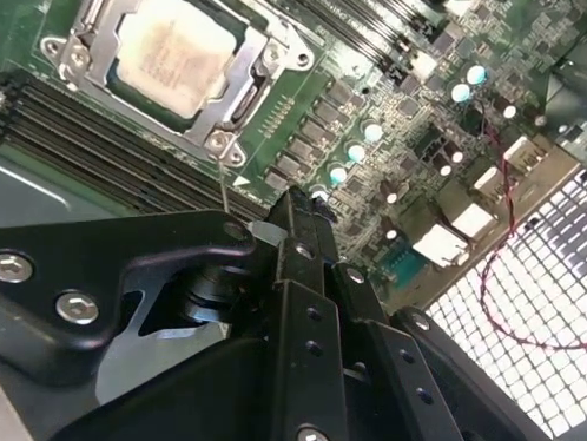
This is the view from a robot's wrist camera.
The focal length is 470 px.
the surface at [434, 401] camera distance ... 8.3 centimeters
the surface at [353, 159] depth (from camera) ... 22.5 centimeters
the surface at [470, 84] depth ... 21.1 centimeters
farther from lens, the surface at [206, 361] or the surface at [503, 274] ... the surface at [503, 274]
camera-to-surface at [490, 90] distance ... 22.0 centimeters
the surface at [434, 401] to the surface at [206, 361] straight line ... 4.1 centimeters
